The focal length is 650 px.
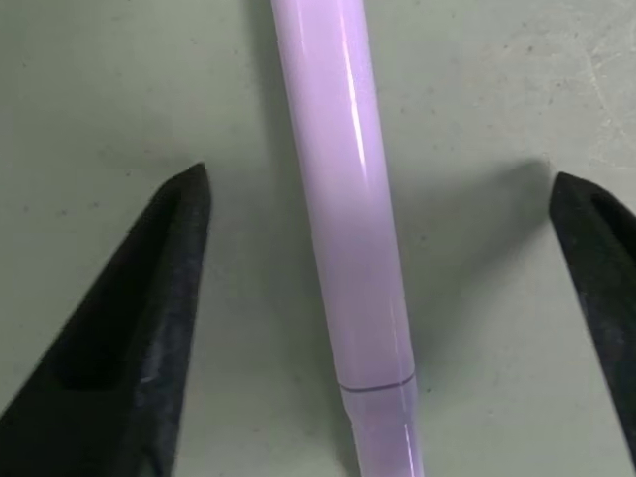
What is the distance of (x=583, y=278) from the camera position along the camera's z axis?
10.8 centimetres

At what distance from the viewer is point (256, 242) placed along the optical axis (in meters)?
0.134

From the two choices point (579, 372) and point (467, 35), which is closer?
point (467, 35)

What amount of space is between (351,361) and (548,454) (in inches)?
2.25

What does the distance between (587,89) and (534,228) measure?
29mm

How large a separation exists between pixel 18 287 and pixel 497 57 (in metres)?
0.109

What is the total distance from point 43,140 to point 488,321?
0.099 metres

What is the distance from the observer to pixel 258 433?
0.489ft

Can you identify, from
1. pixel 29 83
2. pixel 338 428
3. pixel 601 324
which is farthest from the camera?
pixel 338 428

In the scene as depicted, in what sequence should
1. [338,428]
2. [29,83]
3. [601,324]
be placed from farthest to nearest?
[338,428], [29,83], [601,324]

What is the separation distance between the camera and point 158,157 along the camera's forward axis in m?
0.128

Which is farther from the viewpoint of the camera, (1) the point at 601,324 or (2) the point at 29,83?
(2) the point at 29,83

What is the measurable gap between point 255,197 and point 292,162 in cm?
1.0

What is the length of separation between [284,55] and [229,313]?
0.185 ft

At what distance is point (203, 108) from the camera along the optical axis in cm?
12.5

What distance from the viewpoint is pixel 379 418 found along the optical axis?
0.434ft

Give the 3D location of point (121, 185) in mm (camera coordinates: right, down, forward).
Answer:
(-40, -11, 130)

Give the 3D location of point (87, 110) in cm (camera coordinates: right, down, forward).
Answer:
(-4.5, -2.5, 12.6)

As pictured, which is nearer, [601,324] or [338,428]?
[601,324]

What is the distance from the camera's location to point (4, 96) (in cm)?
12.5

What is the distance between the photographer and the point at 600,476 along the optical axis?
0.152 metres

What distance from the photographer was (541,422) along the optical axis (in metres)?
0.147

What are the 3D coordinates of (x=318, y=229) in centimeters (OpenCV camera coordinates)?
(0.0, -0.2, 12.3)
